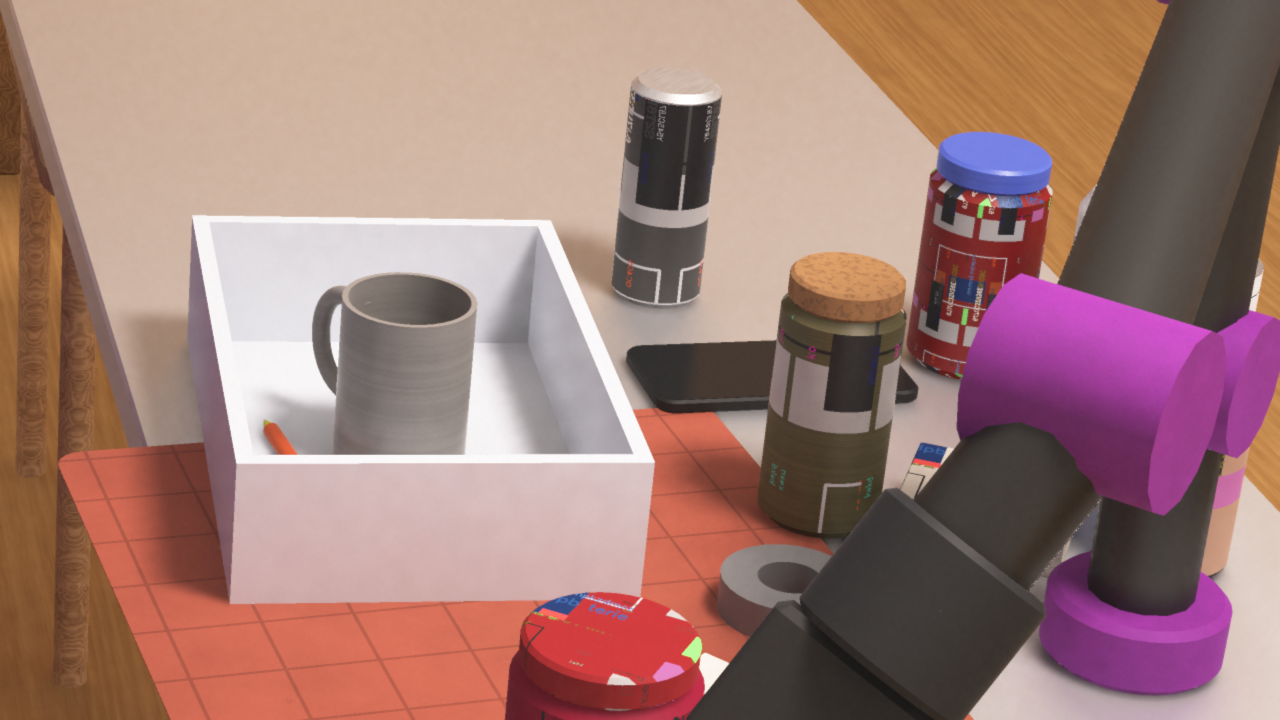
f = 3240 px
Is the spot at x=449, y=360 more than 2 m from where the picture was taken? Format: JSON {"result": false}
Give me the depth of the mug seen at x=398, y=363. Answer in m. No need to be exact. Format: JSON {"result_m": 1.6}
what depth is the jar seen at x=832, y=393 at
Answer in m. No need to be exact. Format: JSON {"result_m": 1.6}
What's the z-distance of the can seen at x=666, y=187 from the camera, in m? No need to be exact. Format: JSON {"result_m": 1.9}
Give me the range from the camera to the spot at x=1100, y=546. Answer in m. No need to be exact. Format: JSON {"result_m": 1.6}
